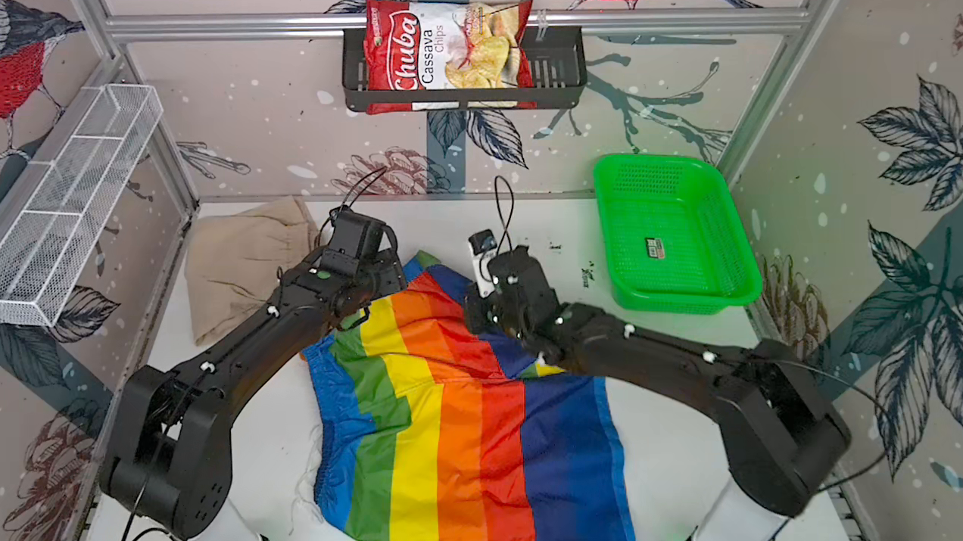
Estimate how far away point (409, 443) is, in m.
0.862
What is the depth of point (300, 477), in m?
0.852
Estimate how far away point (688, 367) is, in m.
0.529
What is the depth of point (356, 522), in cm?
78.1
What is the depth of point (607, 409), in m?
0.917
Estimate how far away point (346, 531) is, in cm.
77.3
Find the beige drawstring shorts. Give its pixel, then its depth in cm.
(249, 245), 111.3 cm
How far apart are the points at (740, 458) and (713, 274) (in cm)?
69.2
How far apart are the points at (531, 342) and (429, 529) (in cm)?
31.4
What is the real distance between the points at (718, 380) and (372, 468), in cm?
52.6
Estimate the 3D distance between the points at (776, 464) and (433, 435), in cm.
51.1
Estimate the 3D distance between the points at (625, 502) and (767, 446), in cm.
41.5
